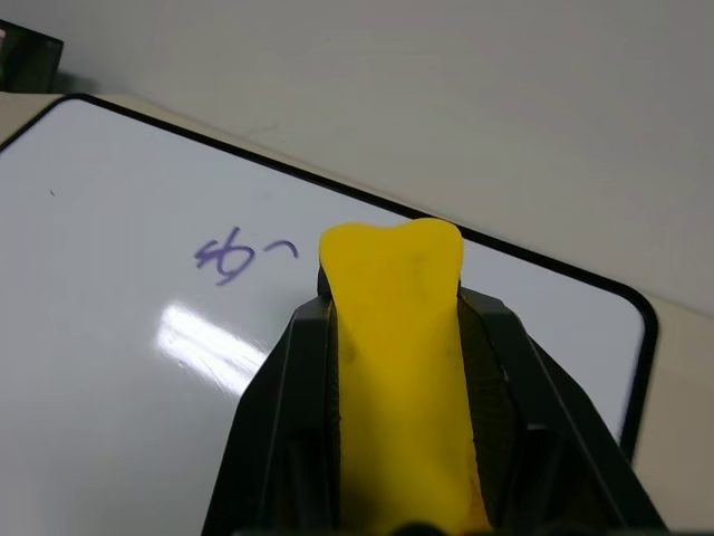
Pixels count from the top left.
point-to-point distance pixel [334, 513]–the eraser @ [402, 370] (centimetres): 3
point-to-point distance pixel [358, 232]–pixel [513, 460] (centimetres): 6
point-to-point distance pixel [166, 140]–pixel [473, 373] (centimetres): 17
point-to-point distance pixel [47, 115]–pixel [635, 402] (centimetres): 25
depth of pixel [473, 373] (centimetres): 8
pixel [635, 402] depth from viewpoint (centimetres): 12
